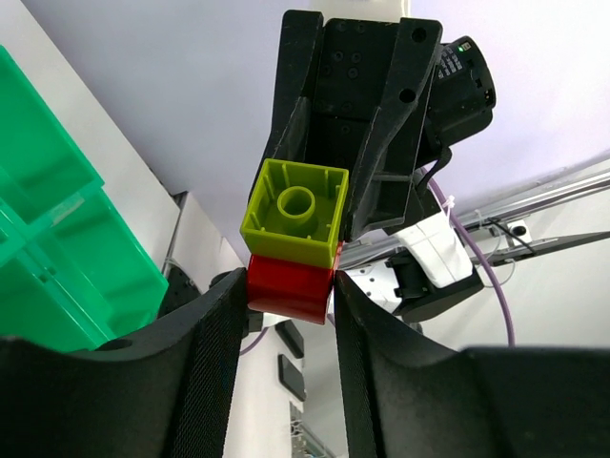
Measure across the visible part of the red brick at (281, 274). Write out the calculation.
Physical size ≈ 3.1 cm
Opposite edges: (248, 268), (332, 285)
Apparent size = sqrt((332 - 248)^2 + (285 - 268)^2) = 86 px
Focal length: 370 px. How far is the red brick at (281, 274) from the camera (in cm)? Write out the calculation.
Depth = focal length * physical size / apparent size = 370 * 3.1 / 86 = 13.3 cm
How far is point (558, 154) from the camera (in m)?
0.76
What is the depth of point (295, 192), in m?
0.13
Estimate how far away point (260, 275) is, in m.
0.14
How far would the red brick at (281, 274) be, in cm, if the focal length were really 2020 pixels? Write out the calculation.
Depth = focal length * physical size / apparent size = 2020 * 3.1 / 86 = 72.8 cm
